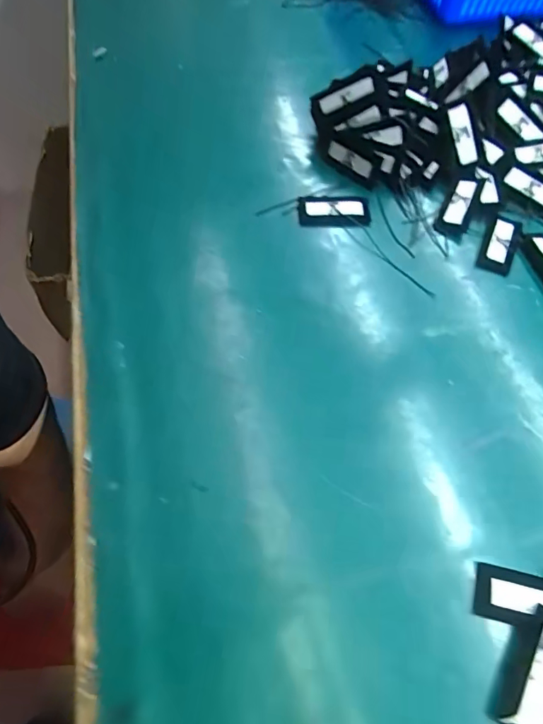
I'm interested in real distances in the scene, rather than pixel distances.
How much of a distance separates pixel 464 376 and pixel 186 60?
114.3 cm

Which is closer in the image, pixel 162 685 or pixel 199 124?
pixel 162 685

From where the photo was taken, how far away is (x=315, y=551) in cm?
28.0

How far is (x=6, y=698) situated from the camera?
0.817 meters

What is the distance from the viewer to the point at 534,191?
449 mm

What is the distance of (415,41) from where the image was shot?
2.044 feet

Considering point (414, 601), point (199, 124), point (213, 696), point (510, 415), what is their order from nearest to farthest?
point (213, 696) → point (414, 601) → point (510, 415) → point (199, 124)

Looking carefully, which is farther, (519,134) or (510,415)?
(519,134)

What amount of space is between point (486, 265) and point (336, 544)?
307mm

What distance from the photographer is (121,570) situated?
27.4 cm

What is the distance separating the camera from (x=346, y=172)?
0.476 meters

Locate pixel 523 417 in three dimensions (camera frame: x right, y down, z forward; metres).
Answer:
(0.206, 0.046, 0.332)

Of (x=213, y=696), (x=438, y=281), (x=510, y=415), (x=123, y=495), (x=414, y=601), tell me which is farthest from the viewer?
(x=438, y=281)

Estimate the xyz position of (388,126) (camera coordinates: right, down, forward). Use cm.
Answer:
(12.2, -24.0, 45.0)

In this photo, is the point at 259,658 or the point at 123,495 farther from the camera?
the point at 123,495

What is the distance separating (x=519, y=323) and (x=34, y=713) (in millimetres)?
1092

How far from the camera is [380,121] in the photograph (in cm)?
45.1

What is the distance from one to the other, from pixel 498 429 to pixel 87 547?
0.317m

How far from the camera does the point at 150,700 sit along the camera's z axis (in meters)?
0.240

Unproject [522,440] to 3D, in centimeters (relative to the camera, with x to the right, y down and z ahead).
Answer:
(20.0, 6.3, 32.3)

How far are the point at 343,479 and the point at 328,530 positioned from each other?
3.9 cm

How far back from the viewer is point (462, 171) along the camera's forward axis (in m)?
0.456

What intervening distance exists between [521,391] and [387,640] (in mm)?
223
